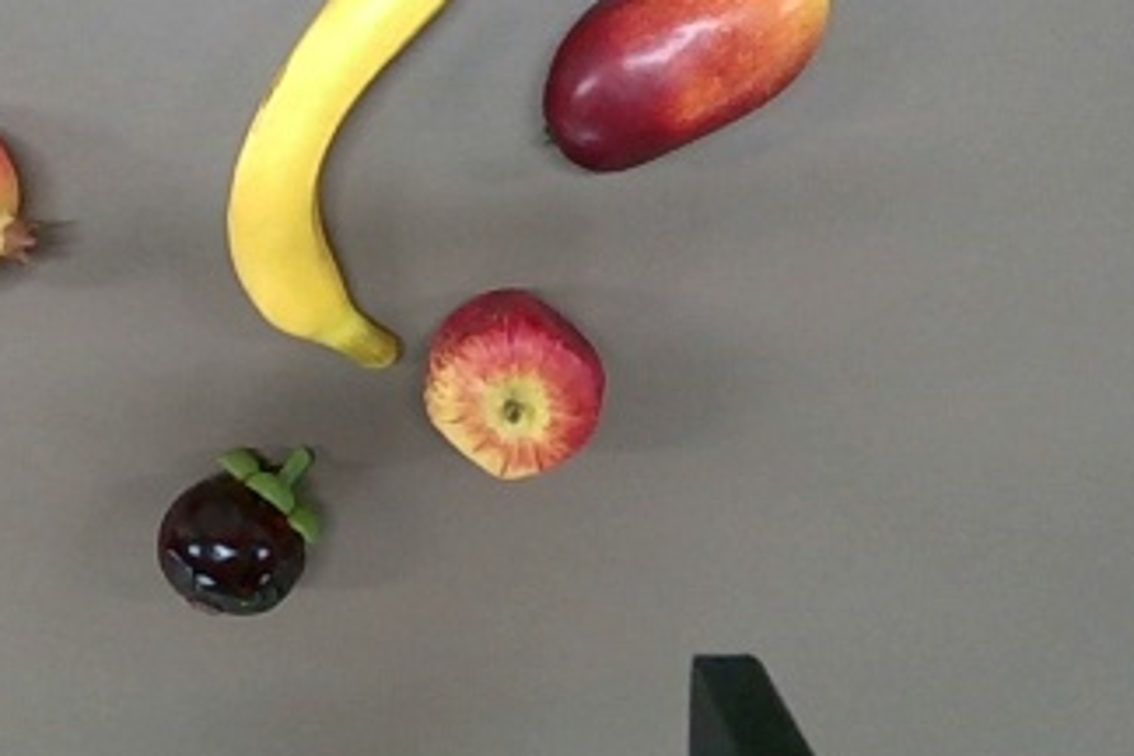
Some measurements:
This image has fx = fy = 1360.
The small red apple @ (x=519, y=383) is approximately 3 inches in width.
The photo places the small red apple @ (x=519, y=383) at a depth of 20 inches.
